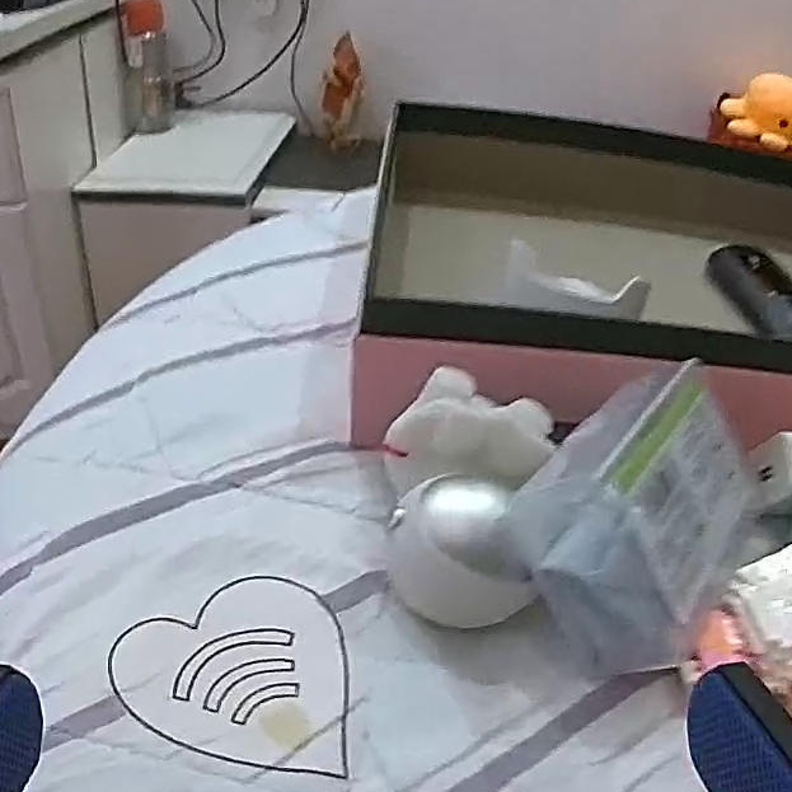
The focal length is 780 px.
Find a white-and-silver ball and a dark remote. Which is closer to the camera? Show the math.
White-and-silver ball: at (457, 573), depth ≈ 20.3 cm
Dark remote: at (746, 275), depth ≈ 36.3 cm
Depths: 20.3 < 36.3
Closer to the camera: white-and-silver ball
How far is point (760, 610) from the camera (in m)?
0.20
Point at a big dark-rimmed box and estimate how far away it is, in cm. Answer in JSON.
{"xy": [605, 201], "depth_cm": 44.3}
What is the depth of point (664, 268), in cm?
39.2
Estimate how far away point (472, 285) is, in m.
0.36
